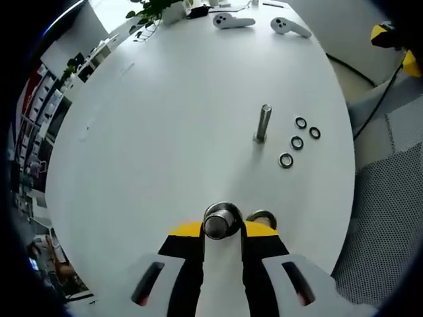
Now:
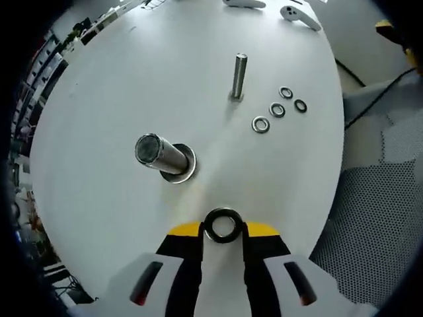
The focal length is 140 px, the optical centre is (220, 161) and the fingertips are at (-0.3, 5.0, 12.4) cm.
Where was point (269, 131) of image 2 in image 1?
[294, 164]
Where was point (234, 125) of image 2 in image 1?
[264, 166]
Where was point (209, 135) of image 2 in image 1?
[243, 178]
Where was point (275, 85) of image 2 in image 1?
[289, 117]
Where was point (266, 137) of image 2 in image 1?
[293, 171]
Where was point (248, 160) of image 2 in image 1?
[280, 195]
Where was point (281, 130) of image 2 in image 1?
[303, 161]
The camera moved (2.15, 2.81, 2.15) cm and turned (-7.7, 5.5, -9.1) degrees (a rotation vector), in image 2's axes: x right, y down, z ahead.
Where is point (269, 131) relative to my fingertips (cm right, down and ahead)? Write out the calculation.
Same point in image 1: (294, 164)
Lens distortion: too large to triangulate
Depth ≈ 14.1 cm
Right of the camera ≈ 5.3 cm
Down from the camera ≈ -3.2 cm
Offset = (right, down, depth) - fingertips = (5.3, -3.2, 14.1) - (-0.3, 5.0, 12.4) = (5.6, -8.2, 1.7) cm
Between the fingers? no
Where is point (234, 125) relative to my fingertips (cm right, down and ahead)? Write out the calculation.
Same point in image 1: (264, 166)
Lens distortion: small
With the camera's turn undone = (264, 166) rotated by (7.7, -5.5, 9.1) degrees = (250, 153)
Parallax in y = 153 - 125 = 28 px
Pixels from centre = 153 - 161 = -8 px
Depth = (focal length × move down - pixels from centre × move ahead) / parallax = (140 × 2.81 - (-8) × 2.15) / 28 = (393.4 - (-17.2)) / 28 = 410.6 / 28 = 14.7 cm
Right of the camera = (x - centre x) × depth / focal length = (234 - 220) × 14.7 / 140 = 1.5 cm
Down from the camera = (y - centre y) × depth / focal length = (125 - 161) × 14.7 / 140 = -3.8 cm
Offset = (right, down, depth) - fingertips = (1.5, -3.8, 14.7) - (-0.3, 5.0, 12.4) = (1.8, -8.8, 2.3) cm
Between the fingers? no
